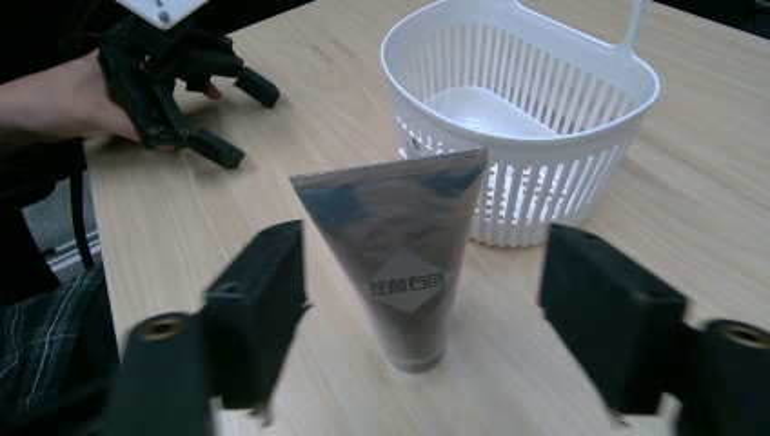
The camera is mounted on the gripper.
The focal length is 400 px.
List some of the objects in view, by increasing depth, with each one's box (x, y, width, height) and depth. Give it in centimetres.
- silver squeeze tube: [291, 149, 196, 223], 13.6 cm
- white plastic basket: [381, 0, 278, 247], 26.9 cm

